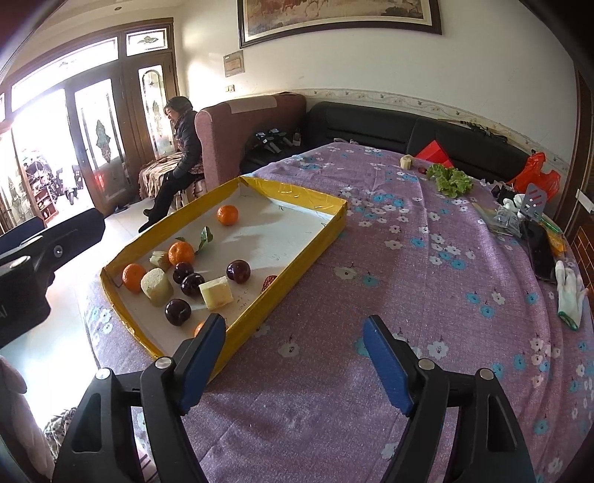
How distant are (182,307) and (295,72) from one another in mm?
2153

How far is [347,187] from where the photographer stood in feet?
1.464

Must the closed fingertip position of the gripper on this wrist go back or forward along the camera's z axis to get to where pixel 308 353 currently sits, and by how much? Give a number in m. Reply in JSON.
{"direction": "forward", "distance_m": 0.069}

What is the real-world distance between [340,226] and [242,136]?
1.304 meters

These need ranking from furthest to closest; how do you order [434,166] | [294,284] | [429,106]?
[429,106]
[434,166]
[294,284]

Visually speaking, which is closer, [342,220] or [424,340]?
[424,340]

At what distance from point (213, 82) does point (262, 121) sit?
155.3cm

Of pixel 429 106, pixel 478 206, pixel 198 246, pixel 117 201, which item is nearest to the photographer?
pixel 198 246

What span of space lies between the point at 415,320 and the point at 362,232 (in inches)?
6.37

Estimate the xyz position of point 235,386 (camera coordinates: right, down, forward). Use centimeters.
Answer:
(-5.1, 11.4, 17.2)

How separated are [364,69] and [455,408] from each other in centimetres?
195.6

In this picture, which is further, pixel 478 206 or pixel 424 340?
pixel 478 206

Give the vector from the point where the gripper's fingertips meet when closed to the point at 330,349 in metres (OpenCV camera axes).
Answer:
(0.033, 0.050, 0.071)

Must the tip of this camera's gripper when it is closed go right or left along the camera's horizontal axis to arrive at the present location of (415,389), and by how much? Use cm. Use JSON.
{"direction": "right", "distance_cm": 4.2}

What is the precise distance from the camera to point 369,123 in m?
1.318

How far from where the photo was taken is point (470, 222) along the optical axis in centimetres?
34.3

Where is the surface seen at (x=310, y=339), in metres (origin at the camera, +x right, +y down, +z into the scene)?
(0.016, 0.079, 0.210)

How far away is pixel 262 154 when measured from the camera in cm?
137.8

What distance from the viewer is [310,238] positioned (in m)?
0.324

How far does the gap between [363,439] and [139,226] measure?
2.384 m

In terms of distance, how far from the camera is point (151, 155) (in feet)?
8.060

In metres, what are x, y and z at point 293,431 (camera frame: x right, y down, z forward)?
(0.000, 0.138, 0.141)

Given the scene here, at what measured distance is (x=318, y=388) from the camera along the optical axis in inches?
6.71

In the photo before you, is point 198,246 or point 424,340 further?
point 198,246

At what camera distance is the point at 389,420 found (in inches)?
5.54

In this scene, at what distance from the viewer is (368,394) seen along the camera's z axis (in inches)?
6.42

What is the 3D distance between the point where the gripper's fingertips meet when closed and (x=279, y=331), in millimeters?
97
